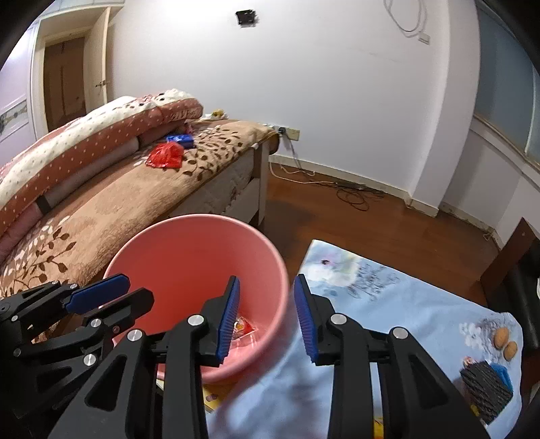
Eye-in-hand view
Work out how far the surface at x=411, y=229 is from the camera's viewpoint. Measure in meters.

Around 1.188 m.

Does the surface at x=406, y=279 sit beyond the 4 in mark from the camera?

Yep

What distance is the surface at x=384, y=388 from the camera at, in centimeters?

It's roughly 5.1 cm from the lens.

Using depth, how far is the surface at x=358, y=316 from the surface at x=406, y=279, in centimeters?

10.2 cm or so.

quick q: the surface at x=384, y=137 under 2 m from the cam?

Yep

